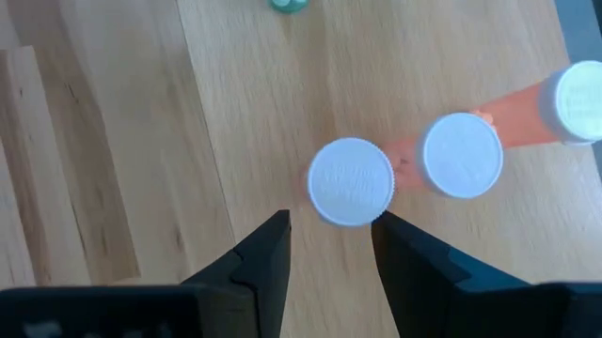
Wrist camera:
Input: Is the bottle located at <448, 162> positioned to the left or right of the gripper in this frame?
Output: Going by the photo, right.
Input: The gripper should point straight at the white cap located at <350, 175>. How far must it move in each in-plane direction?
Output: 2 millimeters right and 23 millimeters up to line up with the white cap located at <350, 175>.
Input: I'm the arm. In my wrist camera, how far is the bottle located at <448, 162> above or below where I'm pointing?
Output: Estimate: 25 millimeters up.
